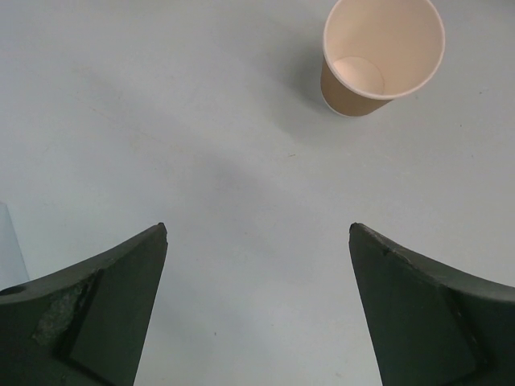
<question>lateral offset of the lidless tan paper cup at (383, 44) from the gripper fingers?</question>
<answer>Around 0.112 m to the right.</answer>
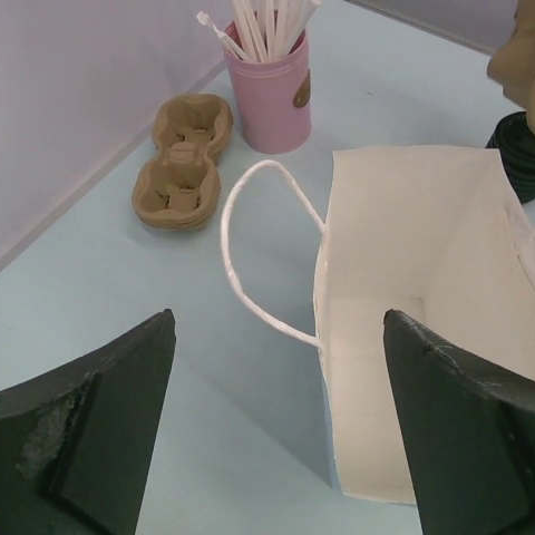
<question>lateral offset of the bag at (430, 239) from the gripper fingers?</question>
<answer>Around 0.130 m to the right.</answer>
